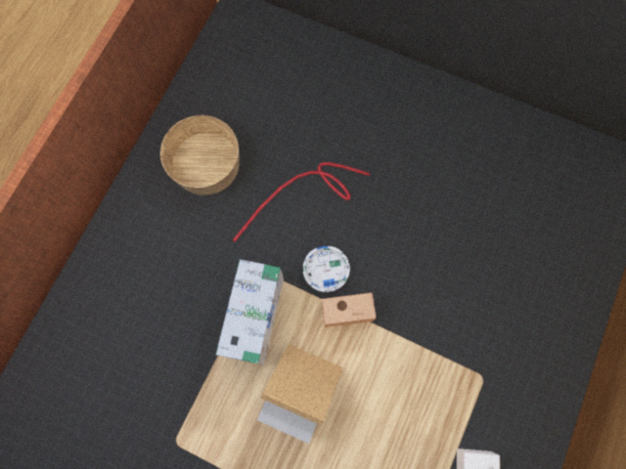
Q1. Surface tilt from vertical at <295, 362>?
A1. 39 deg

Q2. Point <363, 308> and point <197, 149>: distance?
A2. 408 millimetres

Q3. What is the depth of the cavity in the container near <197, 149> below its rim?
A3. 53 millimetres

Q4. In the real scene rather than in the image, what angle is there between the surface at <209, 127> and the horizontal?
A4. 83 deg

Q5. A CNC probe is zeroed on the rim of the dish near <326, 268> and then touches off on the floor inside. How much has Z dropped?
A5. 9 millimetres

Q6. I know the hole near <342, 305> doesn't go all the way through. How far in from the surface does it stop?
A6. 19 millimetres

